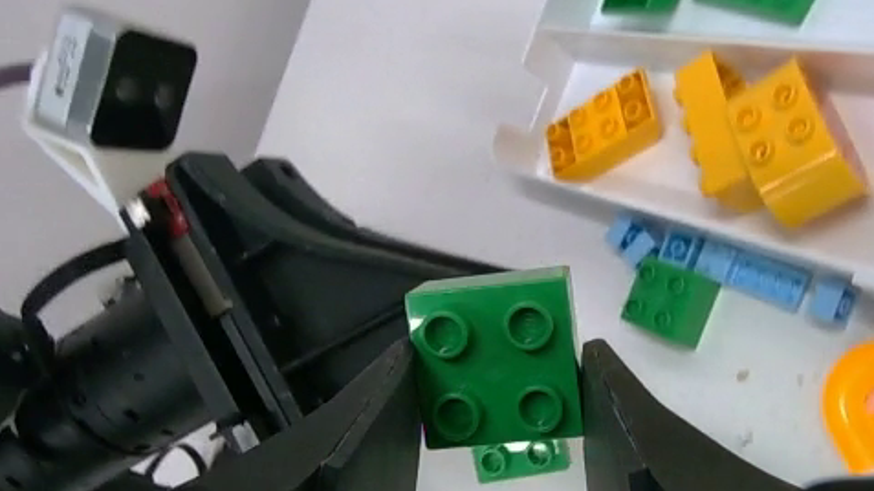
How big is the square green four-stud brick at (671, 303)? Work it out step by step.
Actual span ≈ 3.5 cm
Opposite edges: (633, 288), (708, 317)
Span in the image = √((708 − 633)² + (317 − 288)²) = 80 px
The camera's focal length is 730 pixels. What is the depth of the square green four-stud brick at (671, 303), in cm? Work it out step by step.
Distance from the camera = focal length × actual span ÷ span in the image = 730 × 3.5 ÷ 80 = 31.9 cm
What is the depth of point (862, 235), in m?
0.278
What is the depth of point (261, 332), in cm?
22.9
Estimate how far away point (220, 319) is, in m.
0.230
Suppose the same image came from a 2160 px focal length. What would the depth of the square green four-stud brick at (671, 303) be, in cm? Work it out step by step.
Distance from the camera = focal length × actual span ÷ span in the image = 2160 × 3.5 ÷ 80 = 94.5 cm
